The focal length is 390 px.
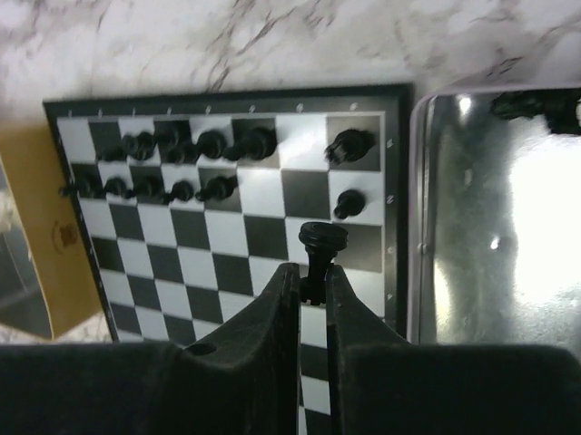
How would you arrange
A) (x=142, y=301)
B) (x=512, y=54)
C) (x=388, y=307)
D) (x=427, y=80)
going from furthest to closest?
(x=142, y=301) > (x=388, y=307) > (x=427, y=80) > (x=512, y=54)

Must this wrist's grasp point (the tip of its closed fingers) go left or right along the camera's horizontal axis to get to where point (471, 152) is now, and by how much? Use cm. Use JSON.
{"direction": "right", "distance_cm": 8.8}

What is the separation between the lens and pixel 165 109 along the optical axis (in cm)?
26.8

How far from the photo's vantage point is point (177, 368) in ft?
0.113

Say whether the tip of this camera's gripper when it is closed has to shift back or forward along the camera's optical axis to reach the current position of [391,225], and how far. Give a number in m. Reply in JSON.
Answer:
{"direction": "forward", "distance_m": 0.075}

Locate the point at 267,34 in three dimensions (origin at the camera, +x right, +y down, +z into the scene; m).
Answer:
(-0.013, -0.109, 0.237)

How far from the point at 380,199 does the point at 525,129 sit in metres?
0.083

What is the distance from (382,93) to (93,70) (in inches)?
8.84

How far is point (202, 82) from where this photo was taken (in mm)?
268

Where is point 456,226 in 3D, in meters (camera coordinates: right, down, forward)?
(0.096, 0.005, 0.221)

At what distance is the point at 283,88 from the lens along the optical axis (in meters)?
0.243

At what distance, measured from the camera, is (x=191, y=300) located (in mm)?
322

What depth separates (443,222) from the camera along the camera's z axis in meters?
0.223

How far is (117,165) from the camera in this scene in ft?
1.003

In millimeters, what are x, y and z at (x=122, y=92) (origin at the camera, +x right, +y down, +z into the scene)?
(-123, -92, 302)

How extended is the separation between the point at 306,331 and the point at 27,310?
1.343ft

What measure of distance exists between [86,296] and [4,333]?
0.732 feet

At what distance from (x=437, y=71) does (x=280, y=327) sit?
171 millimetres

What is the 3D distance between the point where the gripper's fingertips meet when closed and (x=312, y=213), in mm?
99

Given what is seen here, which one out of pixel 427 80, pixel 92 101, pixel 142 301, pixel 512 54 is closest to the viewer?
pixel 512 54

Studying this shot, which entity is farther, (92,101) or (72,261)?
(72,261)

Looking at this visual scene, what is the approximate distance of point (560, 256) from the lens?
0.201 m

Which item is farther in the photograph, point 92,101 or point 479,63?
point 92,101

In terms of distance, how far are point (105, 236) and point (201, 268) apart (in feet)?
0.315

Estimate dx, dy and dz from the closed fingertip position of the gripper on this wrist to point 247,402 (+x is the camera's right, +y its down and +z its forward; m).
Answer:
(-0.015, 0.005, -0.096)

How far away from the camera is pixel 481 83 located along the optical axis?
0.193 meters

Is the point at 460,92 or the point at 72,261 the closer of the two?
the point at 460,92
